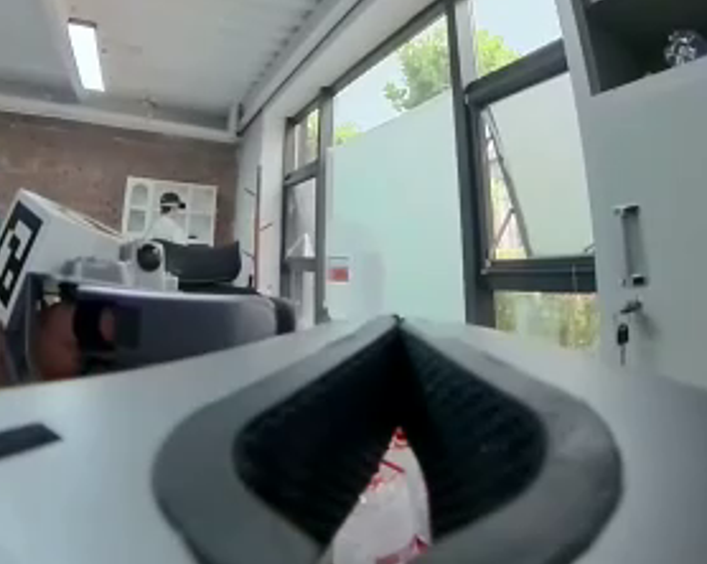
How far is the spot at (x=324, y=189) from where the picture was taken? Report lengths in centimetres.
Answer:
313.0 cm
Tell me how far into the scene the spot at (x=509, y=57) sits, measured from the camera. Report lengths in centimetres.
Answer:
142.9 cm
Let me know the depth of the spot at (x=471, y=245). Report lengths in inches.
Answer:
65.8 in
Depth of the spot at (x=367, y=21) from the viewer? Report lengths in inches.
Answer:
79.1 in
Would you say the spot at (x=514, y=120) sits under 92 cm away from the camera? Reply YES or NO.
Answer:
NO
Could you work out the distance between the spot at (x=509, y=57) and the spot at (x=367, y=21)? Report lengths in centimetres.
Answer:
106.5 cm
